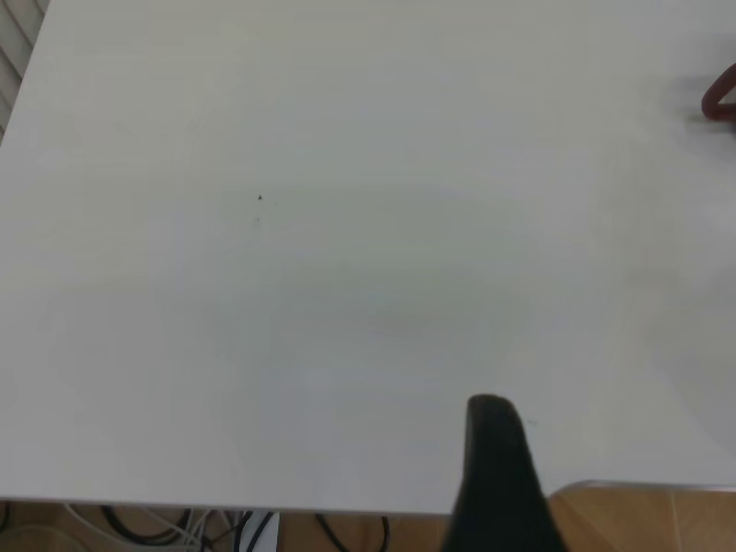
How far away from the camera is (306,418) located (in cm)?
48.8

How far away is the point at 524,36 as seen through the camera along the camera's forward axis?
0.638 metres

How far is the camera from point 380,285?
1.743 ft

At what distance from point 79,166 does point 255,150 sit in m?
0.144

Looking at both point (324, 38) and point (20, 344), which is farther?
point (324, 38)

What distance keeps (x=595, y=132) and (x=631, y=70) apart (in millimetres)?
77

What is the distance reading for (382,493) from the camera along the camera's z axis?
18.31 inches

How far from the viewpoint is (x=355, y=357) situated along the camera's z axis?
50.7 centimetres

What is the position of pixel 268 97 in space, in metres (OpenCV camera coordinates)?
(-0.093, -0.163, 0.613)

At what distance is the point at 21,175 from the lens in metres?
0.582

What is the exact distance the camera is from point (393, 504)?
462 mm

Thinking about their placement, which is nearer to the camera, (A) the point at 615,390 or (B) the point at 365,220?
(A) the point at 615,390

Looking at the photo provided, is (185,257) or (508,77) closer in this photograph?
(185,257)

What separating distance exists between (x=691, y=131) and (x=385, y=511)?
395mm

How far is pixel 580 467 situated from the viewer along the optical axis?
470 mm

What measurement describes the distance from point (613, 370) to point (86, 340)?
1.242 ft

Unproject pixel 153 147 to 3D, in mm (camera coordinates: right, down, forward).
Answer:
(-186, -114, 592)
